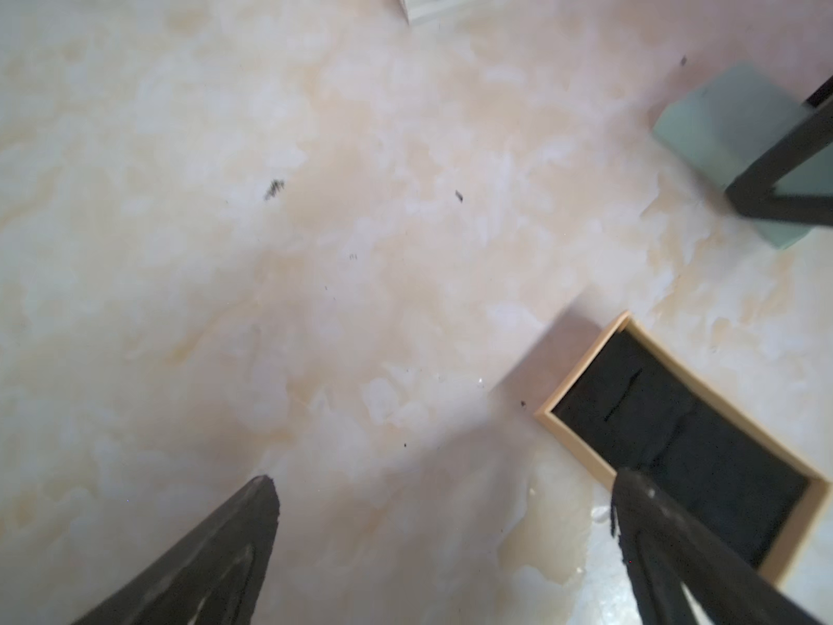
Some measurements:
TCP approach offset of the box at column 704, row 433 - 2.7 cm.
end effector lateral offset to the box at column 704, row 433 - Right: 9.2 cm.
